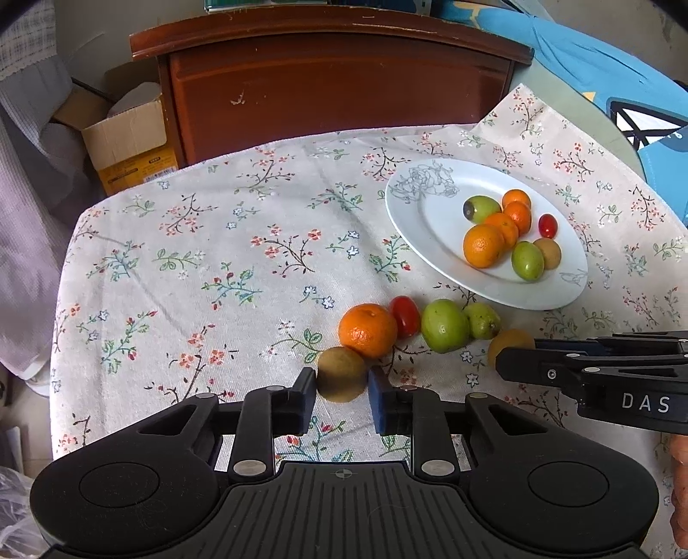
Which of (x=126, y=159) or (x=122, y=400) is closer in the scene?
(x=122, y=400)

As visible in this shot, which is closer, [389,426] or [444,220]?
[389,426]

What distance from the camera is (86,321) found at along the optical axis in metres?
0.181

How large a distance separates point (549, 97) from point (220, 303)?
0.478 metres

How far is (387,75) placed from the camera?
30.0cm

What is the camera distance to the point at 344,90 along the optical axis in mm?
301

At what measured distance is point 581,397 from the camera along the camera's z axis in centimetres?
9.8

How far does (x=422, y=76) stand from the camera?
0.313 metres

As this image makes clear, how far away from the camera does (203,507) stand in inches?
1.81

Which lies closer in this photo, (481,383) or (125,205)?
(481,383)

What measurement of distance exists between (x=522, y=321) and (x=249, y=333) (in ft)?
0.623

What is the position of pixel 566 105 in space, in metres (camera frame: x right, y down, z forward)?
(0.297, -0.258, 0.297)

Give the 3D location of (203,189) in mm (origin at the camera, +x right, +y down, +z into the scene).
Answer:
(-137, -105, 279)

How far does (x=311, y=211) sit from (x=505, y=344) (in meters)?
0.183

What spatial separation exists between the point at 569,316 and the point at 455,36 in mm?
322

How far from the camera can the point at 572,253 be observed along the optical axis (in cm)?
25.0

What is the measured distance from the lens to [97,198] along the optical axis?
373 millimetres

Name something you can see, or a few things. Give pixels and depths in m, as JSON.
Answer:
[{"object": "kiwi", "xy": [341, 373], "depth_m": 0.148}]
